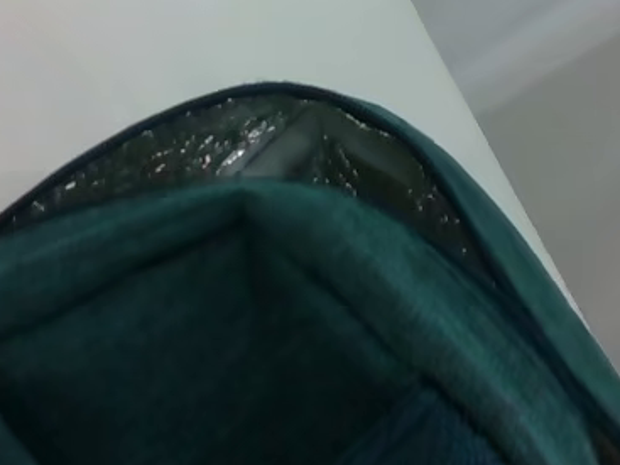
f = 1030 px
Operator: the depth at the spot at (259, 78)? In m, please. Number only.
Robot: 0.593
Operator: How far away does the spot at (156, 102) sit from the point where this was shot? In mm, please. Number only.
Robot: 491
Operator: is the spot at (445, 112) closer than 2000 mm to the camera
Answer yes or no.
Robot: Yes
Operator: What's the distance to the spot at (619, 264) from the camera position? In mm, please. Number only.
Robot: 1689
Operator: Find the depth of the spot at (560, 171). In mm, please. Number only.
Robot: 1687
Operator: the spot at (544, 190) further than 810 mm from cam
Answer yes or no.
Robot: Yes
